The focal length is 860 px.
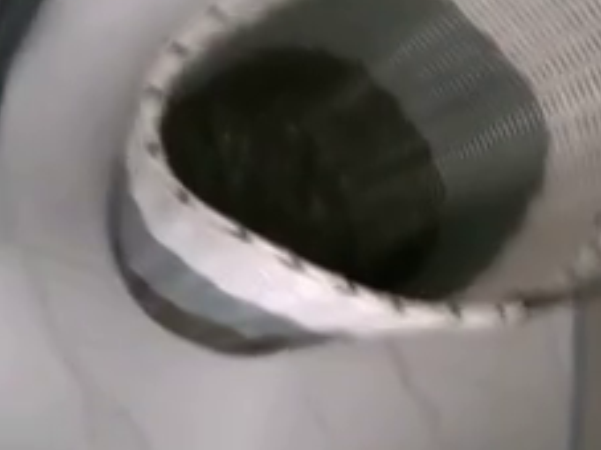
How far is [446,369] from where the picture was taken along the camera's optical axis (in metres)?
1.163

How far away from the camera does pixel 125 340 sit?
3.113 ft

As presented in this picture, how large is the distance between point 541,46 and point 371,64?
0.187 metres

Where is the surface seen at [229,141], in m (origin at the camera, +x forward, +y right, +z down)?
(1.053, -0.089, -0.103)

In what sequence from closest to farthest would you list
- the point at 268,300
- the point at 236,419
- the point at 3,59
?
the point at 268,300, the point at 3,59, the point at 236,419

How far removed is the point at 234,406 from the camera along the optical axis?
99.9cm

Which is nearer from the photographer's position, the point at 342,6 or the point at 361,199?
the point at 342,6

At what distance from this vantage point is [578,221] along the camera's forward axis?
0.760 m

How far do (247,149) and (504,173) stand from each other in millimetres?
314

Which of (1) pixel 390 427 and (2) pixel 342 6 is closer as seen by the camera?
(2) pixel 342 6

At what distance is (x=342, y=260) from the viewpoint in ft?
3.480

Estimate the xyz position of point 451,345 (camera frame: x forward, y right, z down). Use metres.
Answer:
(1.173, 0.204, 0.164)

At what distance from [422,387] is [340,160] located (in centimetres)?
32.2

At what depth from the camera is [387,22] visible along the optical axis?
2.947ft

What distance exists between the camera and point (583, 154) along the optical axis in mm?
856

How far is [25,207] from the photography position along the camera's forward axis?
36.31 inches

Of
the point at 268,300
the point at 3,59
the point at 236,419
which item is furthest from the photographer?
the point at 236,419

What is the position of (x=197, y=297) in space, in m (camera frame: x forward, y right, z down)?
(0.744, -0.091, 0.063)

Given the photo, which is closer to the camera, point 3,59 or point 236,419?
point 3,59

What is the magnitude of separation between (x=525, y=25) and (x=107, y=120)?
471 mm

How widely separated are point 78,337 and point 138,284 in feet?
0.408

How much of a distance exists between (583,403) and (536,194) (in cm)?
50.8

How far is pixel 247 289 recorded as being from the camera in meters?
0.647
